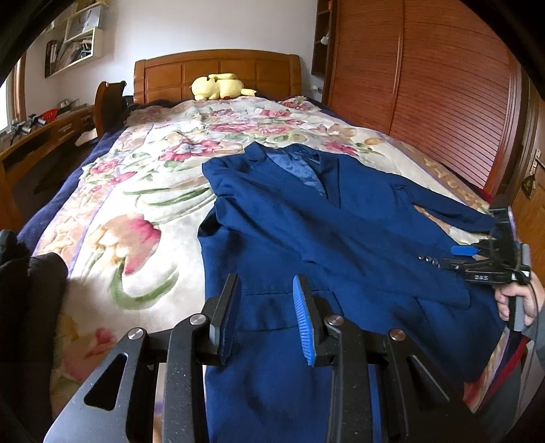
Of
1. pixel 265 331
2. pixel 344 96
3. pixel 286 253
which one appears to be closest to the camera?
pixel 265 331

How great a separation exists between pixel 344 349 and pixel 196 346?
5.3 cm

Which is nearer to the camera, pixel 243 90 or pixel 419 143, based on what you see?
pixel 419 143

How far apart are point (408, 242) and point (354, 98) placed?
3.946 feet

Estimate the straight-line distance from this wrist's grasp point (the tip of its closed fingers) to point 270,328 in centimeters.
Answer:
7.9

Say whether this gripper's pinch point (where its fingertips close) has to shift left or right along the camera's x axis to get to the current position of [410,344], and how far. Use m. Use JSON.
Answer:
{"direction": "right", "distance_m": 0.055}

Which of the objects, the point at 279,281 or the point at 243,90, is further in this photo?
the point at 243,90

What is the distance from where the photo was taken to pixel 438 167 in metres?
0.542

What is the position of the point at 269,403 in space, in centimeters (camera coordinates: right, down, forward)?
(0.2, 13.8, 12.3)

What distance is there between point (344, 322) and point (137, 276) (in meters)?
0.248

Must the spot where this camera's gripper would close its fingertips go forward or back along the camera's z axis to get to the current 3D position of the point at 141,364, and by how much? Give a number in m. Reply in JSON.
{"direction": "back", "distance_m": 0.079}

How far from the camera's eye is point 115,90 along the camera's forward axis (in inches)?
29.56

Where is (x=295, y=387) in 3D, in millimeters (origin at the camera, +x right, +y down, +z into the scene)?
(23, 131, 136)

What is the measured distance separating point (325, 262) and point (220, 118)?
96.2cm

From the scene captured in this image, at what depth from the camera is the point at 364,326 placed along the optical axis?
0.611ft

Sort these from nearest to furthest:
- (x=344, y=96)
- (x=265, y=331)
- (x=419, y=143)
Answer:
(x=265, y=331) → (x=419, y=143) → (x=344, y=96)

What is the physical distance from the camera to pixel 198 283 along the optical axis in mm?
230

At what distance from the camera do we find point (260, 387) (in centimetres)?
13.4

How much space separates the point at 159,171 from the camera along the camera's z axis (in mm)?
456

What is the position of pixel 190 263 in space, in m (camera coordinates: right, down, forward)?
(-0.096, 0.045, 0.251)

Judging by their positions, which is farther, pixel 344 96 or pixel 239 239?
pixel 344 96

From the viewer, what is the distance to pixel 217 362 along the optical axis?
0.211 feet

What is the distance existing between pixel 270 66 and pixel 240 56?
25.7 centimetres

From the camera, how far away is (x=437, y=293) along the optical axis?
0.677 feet

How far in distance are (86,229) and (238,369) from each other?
14.07 inches

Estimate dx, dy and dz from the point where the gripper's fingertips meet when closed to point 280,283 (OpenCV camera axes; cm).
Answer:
(1.6, 2.6, 9.8)

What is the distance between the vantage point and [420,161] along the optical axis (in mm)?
568
